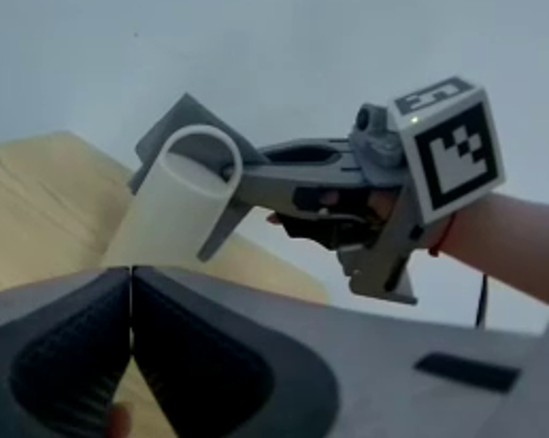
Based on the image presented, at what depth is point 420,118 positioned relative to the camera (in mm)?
198

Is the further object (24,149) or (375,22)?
(375,22)

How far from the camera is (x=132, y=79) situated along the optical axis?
51.8 centimetres

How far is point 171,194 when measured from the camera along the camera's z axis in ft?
0.654

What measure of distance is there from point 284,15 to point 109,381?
0.563 meters

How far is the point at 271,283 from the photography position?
56.5 cm

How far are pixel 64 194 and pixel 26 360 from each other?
0.409 m

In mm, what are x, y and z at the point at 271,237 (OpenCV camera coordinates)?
(-6, 34, 651)

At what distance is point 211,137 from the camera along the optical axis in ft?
0.727

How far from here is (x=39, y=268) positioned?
0.880 feet

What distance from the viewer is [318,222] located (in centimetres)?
26.1

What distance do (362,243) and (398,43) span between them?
428 millimetres

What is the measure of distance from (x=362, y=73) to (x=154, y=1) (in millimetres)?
394

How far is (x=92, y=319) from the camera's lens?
3.10 inches

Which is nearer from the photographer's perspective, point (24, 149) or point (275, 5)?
point (24, 149)

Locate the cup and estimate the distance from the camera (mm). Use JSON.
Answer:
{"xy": [173, 200], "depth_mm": 201}

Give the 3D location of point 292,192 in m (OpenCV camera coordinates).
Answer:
(0.012, -0.018, 0.234)

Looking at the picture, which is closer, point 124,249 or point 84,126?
point 124,249
